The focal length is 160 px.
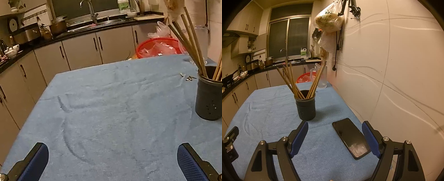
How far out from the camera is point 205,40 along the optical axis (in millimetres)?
510

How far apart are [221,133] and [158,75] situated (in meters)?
0.304

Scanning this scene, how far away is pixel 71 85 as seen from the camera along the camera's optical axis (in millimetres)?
576

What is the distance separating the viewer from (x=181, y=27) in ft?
3.508

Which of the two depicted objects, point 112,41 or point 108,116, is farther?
point 112,41

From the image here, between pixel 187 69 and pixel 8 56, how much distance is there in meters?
1.459

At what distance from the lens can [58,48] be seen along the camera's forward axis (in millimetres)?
1595

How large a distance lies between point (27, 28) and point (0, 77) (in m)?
0.707

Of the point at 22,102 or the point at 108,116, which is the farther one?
the point at 22,102

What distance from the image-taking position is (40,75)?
5.587ft

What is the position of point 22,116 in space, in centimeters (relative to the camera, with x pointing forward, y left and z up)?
(124.7, 79.3, -22.0)

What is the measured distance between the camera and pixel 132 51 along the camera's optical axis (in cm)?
161.6

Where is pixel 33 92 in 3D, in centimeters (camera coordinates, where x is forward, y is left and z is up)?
(150.3, 80.0, -0.7)

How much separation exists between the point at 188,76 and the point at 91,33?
1.248 m

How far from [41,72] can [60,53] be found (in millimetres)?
339

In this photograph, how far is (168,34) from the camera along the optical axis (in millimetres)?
1310

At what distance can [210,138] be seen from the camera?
26.2 cm

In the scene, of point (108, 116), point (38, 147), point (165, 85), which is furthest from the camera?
point (165, 85)

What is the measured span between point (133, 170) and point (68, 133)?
179mm

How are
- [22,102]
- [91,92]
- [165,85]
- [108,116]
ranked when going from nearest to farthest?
1. [108,116]
2. [165,85]
3. [91,92]
4. [22,102]

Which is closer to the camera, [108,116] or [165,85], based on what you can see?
[108,116]

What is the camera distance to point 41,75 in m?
1.728

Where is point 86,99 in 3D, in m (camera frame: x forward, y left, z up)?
(0.471, 0.073, -0.027)
